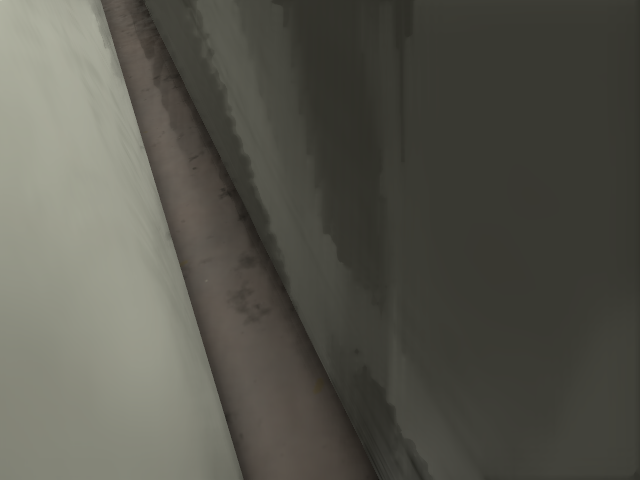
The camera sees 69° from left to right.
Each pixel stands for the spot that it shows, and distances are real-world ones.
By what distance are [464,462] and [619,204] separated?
16.3cm

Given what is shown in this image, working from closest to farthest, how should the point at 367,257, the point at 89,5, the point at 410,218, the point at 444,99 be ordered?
the point at 444,99 < the point at 410,218 < the point at 367,257 < the point at 89,5

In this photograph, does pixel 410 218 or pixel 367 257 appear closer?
pixel 410 218

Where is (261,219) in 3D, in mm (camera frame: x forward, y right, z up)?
(689, -87, 30)

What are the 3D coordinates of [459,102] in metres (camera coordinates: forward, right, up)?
(0.094, 0.028, 0.028)

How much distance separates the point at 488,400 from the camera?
0.469 ft

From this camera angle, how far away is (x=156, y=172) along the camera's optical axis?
1.091 meters

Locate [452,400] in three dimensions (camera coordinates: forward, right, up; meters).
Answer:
(0.177, 0.050, -0.061)

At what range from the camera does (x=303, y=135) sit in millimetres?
231

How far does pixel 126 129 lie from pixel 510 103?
39.29 inches

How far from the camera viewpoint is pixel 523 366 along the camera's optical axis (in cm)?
11.3

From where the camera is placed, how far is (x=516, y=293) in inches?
4.05

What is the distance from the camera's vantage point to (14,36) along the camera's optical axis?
423 millimetres

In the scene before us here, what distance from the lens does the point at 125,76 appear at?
4.753ft

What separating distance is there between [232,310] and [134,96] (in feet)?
2.849

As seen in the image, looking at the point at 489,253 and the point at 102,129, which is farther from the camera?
the point at 102,129

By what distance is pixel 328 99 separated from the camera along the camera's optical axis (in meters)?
0.172

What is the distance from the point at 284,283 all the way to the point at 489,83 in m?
0.705

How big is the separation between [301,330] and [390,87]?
65.8 centimetres

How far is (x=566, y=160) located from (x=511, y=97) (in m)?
0.015

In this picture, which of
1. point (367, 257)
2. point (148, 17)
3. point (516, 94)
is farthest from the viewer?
point (148, 17)

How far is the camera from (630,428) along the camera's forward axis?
3.34 inches

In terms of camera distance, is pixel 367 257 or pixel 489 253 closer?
pixel 489 253
